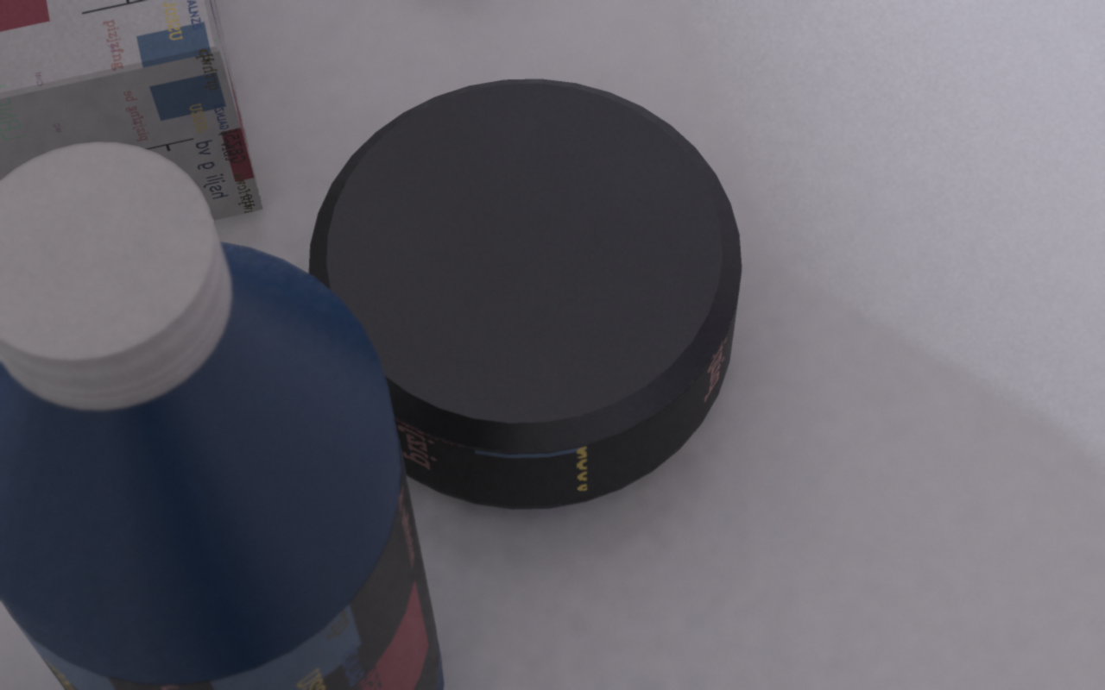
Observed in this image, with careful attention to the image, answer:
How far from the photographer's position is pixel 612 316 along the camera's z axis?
0.378m

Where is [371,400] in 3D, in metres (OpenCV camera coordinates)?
(-0.025, 0.008, 0.277)

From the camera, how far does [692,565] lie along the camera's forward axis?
0.391 m

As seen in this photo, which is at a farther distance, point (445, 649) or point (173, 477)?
point (445, 649)

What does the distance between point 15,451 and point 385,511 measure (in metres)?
0.054

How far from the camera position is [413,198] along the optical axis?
39.1 centimetres

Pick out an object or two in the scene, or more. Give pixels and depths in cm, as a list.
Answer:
- bottle (192, 450): 25.0 cm

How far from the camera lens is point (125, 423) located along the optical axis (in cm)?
24.5

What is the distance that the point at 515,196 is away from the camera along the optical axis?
0.391 metres

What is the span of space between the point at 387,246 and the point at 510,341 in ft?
0.106

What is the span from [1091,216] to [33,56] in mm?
222

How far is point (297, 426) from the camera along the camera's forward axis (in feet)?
0.856

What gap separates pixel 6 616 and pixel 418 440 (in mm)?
89

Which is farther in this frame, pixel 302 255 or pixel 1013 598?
pixel 302 255

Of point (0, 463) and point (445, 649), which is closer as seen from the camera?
point (0, 463)

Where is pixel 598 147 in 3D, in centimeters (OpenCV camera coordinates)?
(0.9, -4.0, 39.6)

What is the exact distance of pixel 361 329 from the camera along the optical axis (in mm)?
285

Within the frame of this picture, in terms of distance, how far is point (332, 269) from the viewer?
15.12 inches
